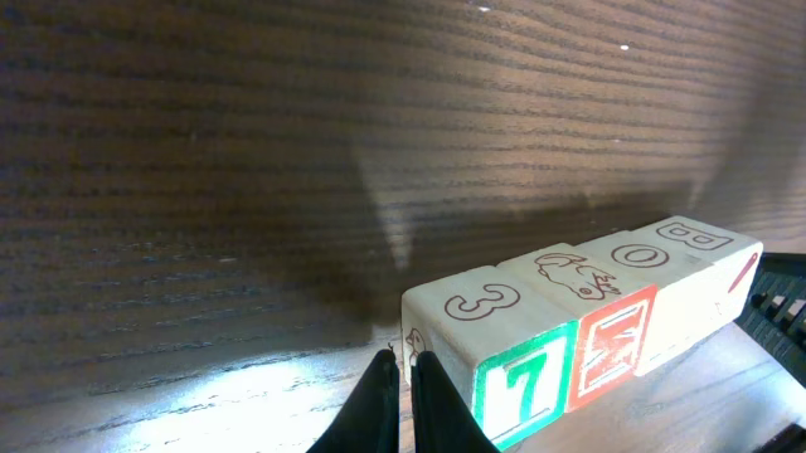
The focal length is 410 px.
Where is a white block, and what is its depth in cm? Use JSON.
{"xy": [499, 335], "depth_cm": 8.6}
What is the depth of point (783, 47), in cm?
15.9
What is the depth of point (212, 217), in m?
0.075
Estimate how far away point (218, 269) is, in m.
0.079
